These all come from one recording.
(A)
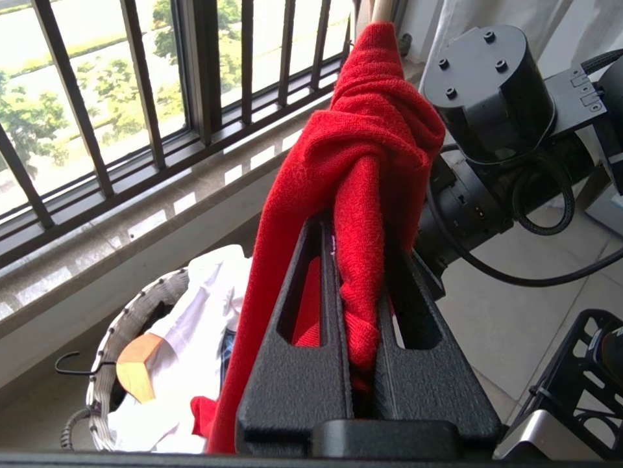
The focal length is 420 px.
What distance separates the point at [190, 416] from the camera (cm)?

approximately 62.6 centimetres

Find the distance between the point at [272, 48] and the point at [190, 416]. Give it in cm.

approximately 85.1 centimetres

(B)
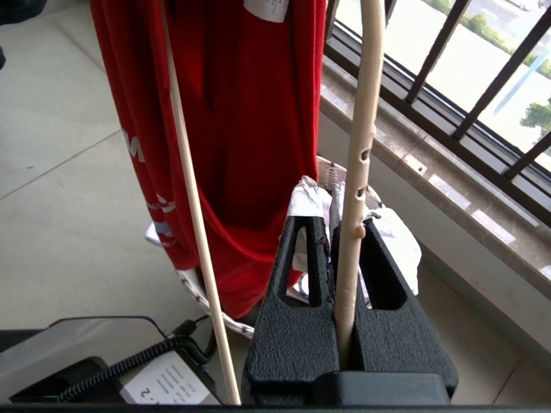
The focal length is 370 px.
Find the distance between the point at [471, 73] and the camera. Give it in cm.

approximately 70.0 centimetres

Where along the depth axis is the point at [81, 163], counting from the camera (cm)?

approximately 107.0 centimetres

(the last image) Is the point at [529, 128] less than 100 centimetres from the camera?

yes

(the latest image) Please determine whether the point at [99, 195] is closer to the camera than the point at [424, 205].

no

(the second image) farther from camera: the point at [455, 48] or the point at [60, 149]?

the point at [60, 149]

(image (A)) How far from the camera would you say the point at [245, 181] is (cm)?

approximately 106.0 centimetres

